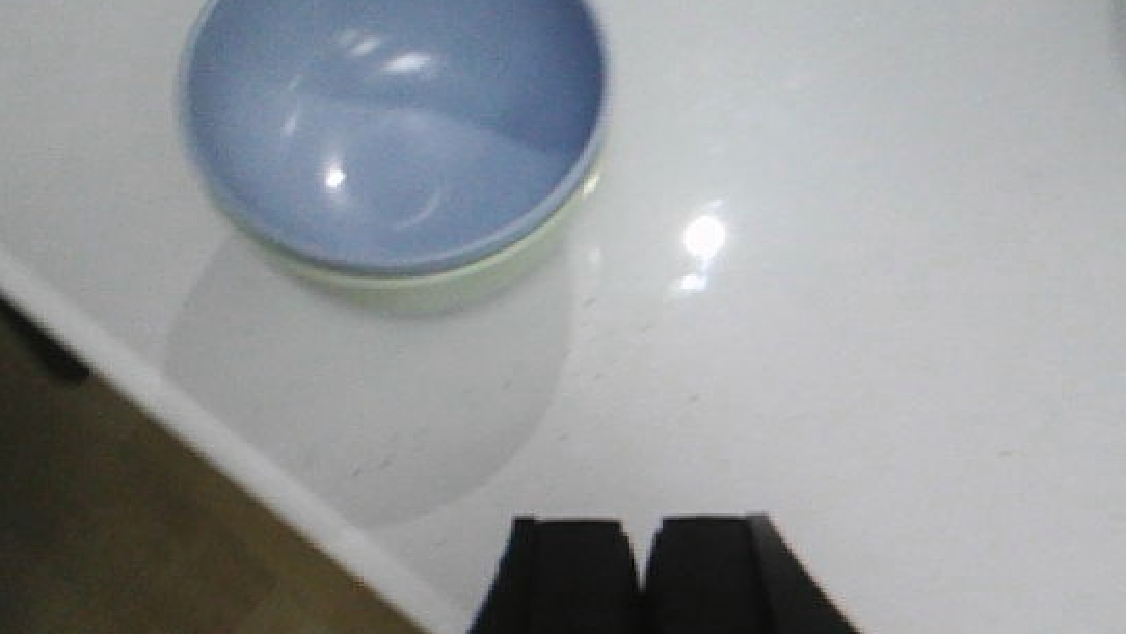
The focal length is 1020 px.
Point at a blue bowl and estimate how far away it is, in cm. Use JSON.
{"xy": [395, 73], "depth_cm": 38.3}
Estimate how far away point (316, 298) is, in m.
0.370
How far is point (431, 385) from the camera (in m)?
0.356
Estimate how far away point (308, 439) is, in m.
0.345
